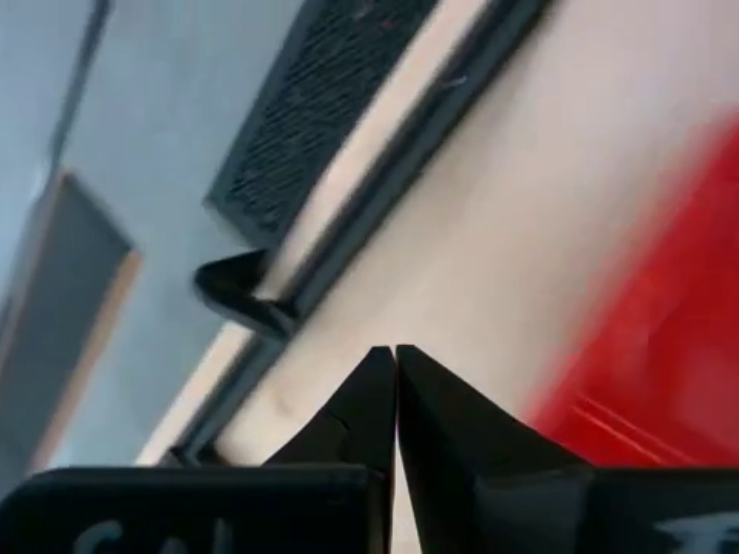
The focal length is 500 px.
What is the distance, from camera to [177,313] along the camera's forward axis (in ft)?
4.998

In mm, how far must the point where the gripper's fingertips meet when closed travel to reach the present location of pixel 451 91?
164

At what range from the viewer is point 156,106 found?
4.643ft

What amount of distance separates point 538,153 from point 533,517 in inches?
8.44

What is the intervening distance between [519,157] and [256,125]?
1.554 feet

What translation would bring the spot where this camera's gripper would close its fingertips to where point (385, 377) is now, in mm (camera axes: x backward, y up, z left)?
(23, 3, 2)

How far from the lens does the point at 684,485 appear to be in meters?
0.036

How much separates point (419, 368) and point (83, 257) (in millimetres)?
1890

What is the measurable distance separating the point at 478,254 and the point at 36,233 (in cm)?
201.9

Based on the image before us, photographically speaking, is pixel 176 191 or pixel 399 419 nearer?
pixel 399 419

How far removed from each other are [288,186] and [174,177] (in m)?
0.951

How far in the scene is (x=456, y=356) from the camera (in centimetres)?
27.2

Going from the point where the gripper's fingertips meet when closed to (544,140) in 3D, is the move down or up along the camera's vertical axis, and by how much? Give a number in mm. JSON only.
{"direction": "up", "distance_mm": 82}

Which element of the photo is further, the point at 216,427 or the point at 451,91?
the point at 216,427

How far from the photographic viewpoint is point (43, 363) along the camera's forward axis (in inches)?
75.33

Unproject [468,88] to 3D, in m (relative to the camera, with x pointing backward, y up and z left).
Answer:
(-0.227, 0.085, -0.044)

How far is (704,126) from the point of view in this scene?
0.666 ft

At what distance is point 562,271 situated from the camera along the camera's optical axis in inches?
9.38

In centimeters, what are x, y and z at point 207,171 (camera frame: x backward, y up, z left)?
(-137.8, 29.6, 45.7)

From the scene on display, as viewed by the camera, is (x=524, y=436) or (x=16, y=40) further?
(x=16, y=40)

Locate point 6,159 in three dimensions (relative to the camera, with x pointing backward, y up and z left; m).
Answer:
(-1.792, 0.443, 1.364)

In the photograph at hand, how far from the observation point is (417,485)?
0.272 feet

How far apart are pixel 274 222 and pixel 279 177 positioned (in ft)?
0.190

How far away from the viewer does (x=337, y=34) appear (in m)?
0.556

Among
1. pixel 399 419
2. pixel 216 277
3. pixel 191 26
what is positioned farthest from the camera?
pixel 191 26

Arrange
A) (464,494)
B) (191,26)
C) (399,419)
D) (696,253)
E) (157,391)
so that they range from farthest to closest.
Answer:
(157,391) > (191,26) > (696,253) > (399,419) > (464,494)

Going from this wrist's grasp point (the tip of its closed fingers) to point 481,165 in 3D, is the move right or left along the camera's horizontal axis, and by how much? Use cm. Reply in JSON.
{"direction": "right", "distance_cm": 5.0}
